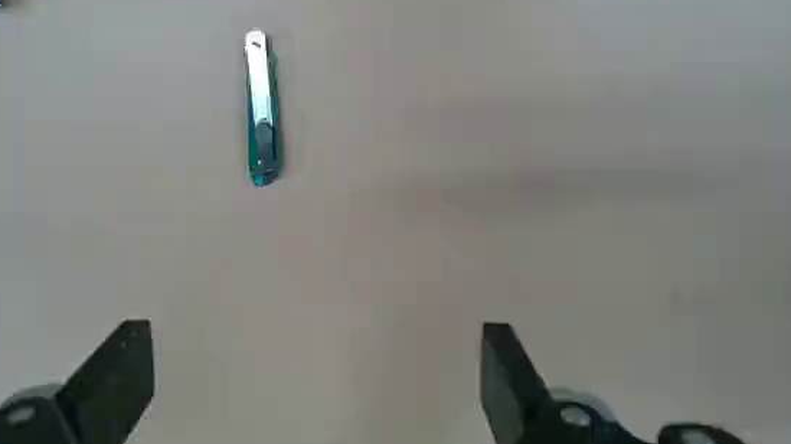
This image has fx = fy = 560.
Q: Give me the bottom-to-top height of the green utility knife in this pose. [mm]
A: Its top is 17 millimetres up.
